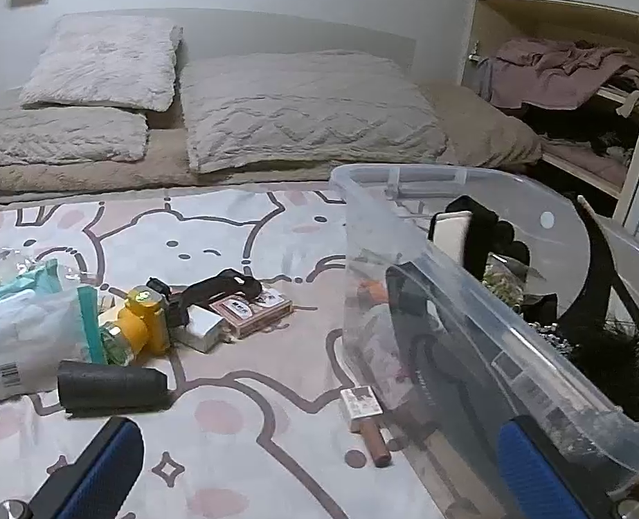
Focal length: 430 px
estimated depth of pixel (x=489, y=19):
53.7 in
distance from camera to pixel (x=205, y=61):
42.3 in
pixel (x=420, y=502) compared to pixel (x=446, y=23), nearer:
pixel (x=420, y=502)
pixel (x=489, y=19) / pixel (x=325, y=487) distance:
65.8 in
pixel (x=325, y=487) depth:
12.2 in
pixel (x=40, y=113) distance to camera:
31.2 in
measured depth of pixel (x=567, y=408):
6.2 in
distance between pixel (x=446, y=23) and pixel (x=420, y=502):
61.4 in
